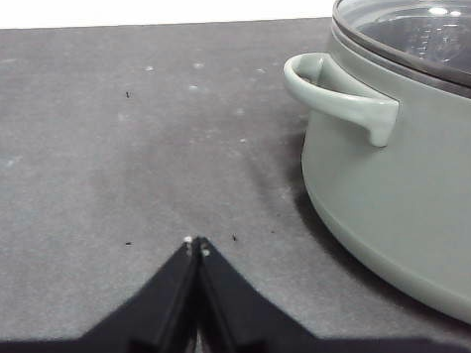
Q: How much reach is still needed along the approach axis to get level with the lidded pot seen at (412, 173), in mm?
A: 84
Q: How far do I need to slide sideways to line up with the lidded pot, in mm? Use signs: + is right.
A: +102
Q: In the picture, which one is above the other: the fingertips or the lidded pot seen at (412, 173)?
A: the lidded pot seen at (412, 173)
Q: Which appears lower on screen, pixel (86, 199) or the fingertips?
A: the fingertips
